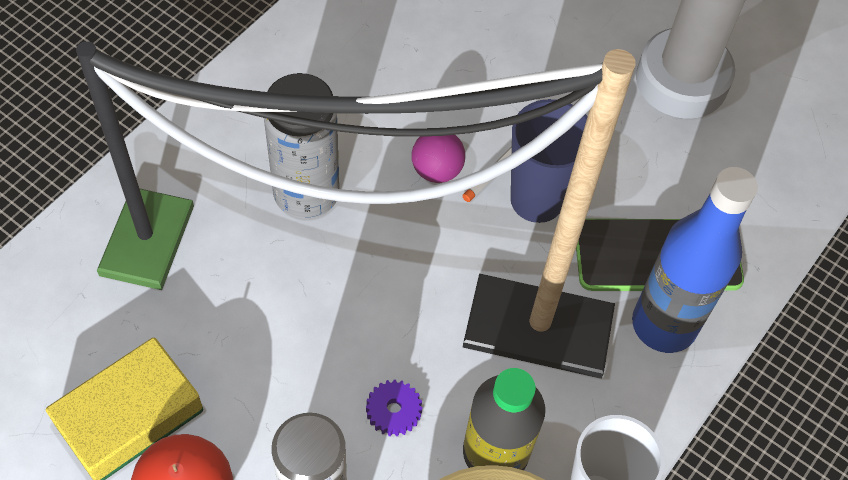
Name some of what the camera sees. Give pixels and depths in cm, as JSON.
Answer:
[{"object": "cup", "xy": [539, 179], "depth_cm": 101.9}, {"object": "bottle", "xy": [694, 266], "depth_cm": 91.2}]

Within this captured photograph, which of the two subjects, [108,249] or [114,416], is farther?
[108,249]

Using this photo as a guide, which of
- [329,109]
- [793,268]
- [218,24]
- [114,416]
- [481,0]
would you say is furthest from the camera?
[218,24]

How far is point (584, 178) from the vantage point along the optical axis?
81.1 centimetres

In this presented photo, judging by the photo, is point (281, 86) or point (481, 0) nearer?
point (281, 86)

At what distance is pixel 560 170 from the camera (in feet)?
3.28

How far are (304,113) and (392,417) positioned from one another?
0.26 m

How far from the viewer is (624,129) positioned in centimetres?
115.4

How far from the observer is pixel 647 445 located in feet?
2.93

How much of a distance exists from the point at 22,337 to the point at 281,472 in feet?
1.04

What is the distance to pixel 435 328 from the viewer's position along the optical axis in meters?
1.04

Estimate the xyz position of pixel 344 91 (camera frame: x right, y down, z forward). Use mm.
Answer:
(-78, -147, 1161)

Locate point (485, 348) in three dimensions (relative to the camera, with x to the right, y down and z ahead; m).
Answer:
(0.053, 0.094, 1.020)

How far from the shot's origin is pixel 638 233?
3.565 ft

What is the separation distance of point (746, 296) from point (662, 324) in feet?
0.39

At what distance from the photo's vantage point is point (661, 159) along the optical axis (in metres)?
1.14

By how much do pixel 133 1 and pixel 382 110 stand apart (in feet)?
5.23

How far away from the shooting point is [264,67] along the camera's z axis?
3.842ft
